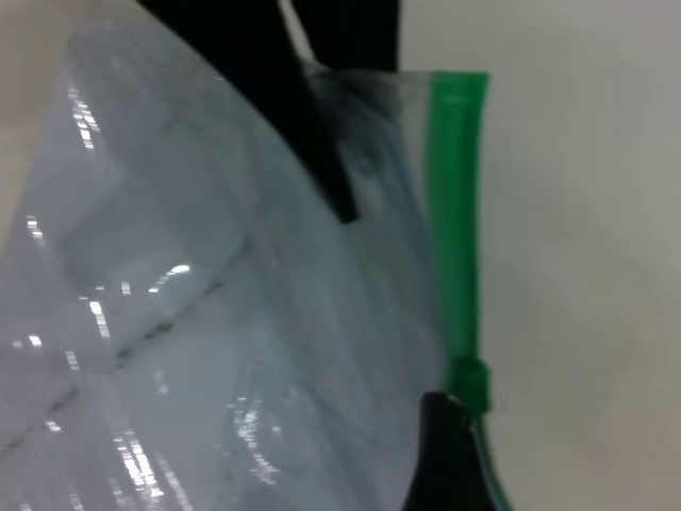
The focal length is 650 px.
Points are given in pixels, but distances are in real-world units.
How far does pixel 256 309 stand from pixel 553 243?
151mm

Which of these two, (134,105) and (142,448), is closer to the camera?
(142,448)

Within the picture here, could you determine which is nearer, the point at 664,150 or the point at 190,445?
the point at 190,445

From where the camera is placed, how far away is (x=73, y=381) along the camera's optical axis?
0.898 ft

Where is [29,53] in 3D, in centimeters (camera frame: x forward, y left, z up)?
(33.0, 15.4, 10.5)

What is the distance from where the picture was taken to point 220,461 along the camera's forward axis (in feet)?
0.880

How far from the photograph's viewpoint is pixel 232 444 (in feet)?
0.890

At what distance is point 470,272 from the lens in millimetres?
313

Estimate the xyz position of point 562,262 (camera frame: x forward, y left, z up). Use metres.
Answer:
(0.322, -0.112, -0.001)

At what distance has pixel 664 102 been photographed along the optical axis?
367 millimetres

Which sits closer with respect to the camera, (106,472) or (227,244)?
(106,472)

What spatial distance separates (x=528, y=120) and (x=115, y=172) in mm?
216

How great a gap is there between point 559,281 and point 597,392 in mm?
55

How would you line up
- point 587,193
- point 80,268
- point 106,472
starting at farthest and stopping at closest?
point 587,193, point 80,268, point 106,472

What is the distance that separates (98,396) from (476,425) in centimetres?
16.2

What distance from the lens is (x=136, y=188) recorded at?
1.021ft

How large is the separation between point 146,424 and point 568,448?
0.183 m

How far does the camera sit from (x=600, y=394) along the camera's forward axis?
11.76 inches

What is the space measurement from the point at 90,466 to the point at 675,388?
0.855 ft

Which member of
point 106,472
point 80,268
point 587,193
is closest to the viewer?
point 106,472

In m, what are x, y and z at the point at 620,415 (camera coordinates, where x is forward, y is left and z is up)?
(0.296, -0.130, -0.070)

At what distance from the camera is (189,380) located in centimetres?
27.9

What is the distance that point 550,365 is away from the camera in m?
0.301
